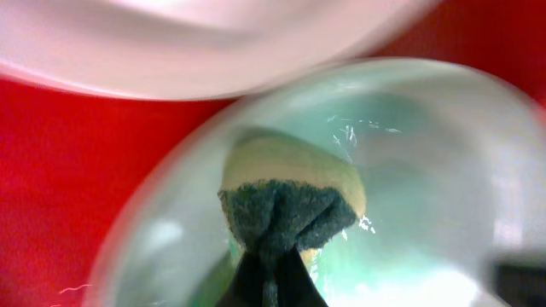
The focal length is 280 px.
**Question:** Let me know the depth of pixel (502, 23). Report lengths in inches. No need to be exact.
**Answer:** 4 inches.

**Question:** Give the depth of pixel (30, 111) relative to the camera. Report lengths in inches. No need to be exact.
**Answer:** 3 inches.

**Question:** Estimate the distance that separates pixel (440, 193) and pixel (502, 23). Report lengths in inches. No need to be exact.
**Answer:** 3 inches.

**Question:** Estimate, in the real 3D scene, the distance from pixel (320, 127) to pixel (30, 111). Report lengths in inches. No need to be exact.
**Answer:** 4 inches.

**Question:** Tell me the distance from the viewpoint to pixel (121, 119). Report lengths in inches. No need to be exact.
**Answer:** 3 inches.

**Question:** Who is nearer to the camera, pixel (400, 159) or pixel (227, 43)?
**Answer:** Pixel (227, 43).

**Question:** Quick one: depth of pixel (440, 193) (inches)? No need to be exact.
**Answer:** 5 inches.

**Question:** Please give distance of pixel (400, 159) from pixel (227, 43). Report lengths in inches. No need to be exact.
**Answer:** 3 inches.

